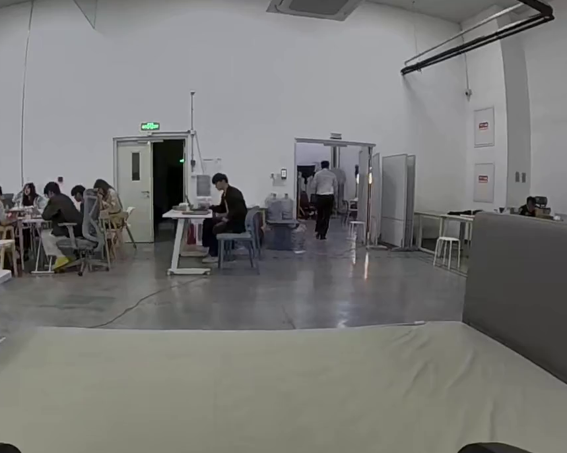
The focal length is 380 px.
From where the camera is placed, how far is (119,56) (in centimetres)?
647.7

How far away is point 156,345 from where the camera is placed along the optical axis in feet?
4.173

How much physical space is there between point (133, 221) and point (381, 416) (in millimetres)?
6893

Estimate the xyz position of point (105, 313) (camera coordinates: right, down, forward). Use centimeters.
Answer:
(-153.1, 74.4, 294.2)

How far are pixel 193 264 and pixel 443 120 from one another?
647.3 cm

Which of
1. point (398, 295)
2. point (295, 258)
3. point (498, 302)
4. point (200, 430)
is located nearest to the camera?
point (200, 430)

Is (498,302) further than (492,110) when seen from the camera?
No

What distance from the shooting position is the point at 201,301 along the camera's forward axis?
11.443 ft

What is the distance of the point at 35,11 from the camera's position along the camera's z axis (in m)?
5.915

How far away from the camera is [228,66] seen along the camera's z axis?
6.964m

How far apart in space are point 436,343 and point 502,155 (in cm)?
733.2

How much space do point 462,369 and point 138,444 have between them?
1.030m

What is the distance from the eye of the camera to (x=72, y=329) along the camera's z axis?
1346 mm

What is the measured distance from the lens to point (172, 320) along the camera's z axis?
9.605ft

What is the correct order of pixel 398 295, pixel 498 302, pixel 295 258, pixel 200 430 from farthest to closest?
pixel 295 258 → pixel 398 295 → pixel 498 302 → pixel 200 430

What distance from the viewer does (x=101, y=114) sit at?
653.3cm

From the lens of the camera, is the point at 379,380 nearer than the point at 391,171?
Yes

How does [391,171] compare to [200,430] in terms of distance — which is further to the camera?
[391,171]

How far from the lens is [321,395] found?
993mm

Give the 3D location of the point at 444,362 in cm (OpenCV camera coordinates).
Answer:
(58.2, 46.3, 120.3)

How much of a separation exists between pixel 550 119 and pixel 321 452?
8.350 metres

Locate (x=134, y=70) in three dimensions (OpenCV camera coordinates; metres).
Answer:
(-2.792, -3.110, 6.578)

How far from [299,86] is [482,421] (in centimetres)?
728.3
